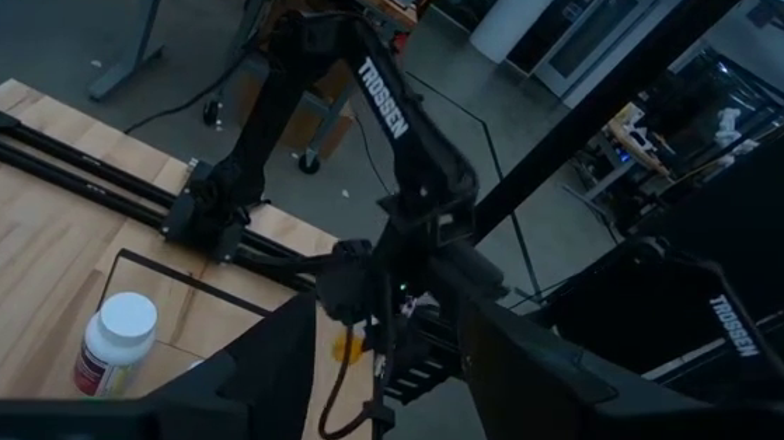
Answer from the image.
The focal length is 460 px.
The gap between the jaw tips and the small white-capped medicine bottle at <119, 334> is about 39.9 cm.
